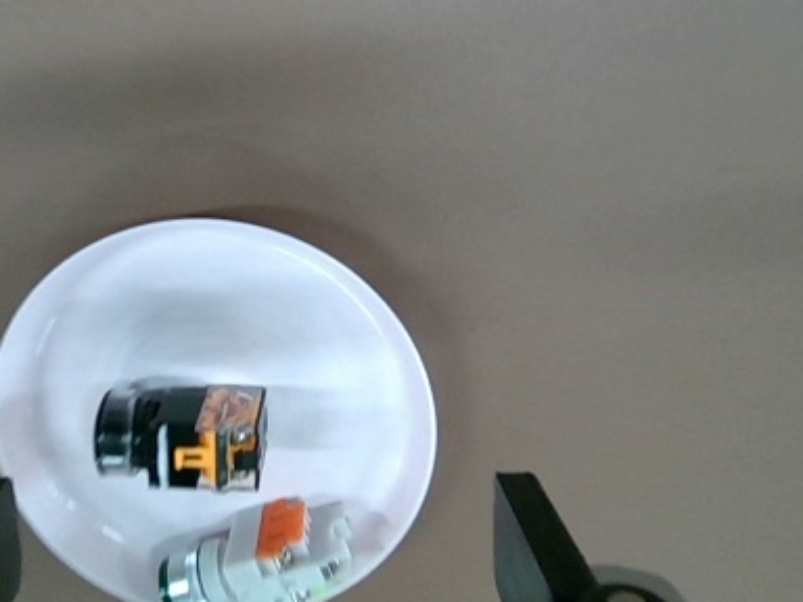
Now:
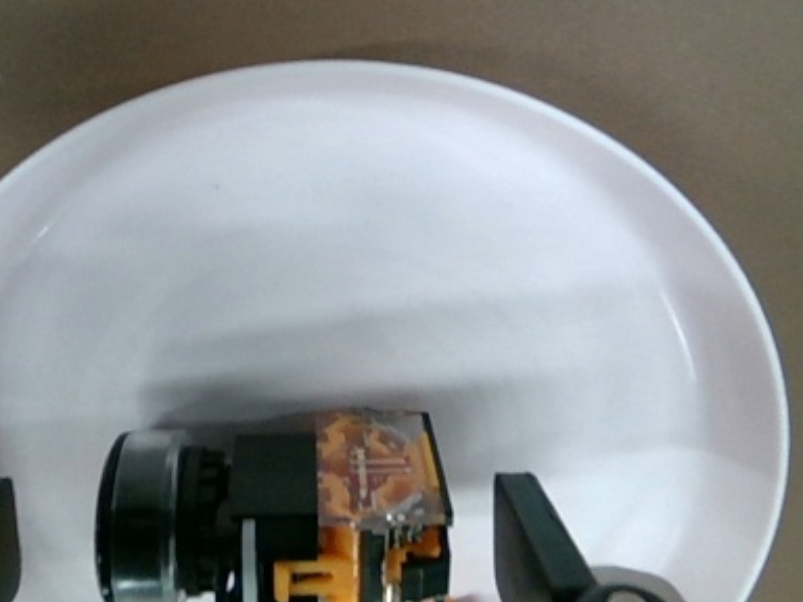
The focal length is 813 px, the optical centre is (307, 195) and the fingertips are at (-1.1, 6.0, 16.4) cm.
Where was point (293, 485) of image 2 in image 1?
[188, 412]
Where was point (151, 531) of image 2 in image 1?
[119, 433]
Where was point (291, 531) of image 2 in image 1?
[184, 433]
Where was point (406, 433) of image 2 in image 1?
[252, 396]
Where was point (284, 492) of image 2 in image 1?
[183, 415]
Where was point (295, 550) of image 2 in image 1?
[186, 442]
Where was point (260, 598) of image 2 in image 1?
[168, 466]
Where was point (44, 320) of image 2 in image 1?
[76, 332]
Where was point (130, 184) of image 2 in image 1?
[122, 266]
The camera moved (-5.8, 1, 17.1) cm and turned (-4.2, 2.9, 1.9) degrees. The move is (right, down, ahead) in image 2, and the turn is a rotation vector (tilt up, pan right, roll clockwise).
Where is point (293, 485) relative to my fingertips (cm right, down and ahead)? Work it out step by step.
Match in image 1: (188, 412)
Lens distortion: small
Corrected for the turn = (188, 412) rotated by (4.2, -2.9, -1.9) degrees = (154, 355)
Shift in x = 154 − 293 = -139 px
Pixels from centre = 154 − 307 = -153 px
Depth = (focal length × move right − pixels from centre × move ahead) / shift = (813 × (-5.8) − (-153) × 17.1) / (-139) = (-4715.4 − (-2616.3)) / (-139) = -2099.1 / (-139) = 15.1 cm
Right of the camera = (x − centre x) × depth / focal length = (293 − 307) × 15.1 / 813 = -0.3 cm
Down from the camera = (y − centre y) × depth / focal length = (485 − 195) × 15.1 / 813 = 5.4 cm
From the fingertips = (right, down, depth) − fingertips = (-0.3, 5.4, 15.1) − (-1.1, 6.0, 16.4) = (0.8, -0.6, -1.3) cm
Between the fingers? yes
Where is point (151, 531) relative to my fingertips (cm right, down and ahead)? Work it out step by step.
Match in image 1: (119, 433)
Lens distortion: small
Corrected for the turn = (119, 433) rotated by (4.2, -2.9, -1.9) degrees = (86, 379)
Shift in y = 379 − 531 = -152 px
Pixels from centre = 379 − 195 = 184 px
Depth = (focal length × move down − pixels from centre × move ahead) / shift = (813 × 1 − 184 × 17.1) / (-152) = (813 − 3146.4) / (-152) = -2333.4 / (-152) = 15.4 cm
Right of the camera = (x − centre x) × depth / focal length = (151 − 307) × 15.4 / 813 = -3.0 cm
Down from the camera = (y − centre y) × depth / focal length = (531 − 195) × 15.4 / 813 = 6.4 cm
From the fingertips = (right, down, depth) − fingertips = (-3.0, 6.4, 15.4) − (-1.1, 6.0, 16.4) = (-1.9, 0.4, -1.0) cm
Between the fingers? yes
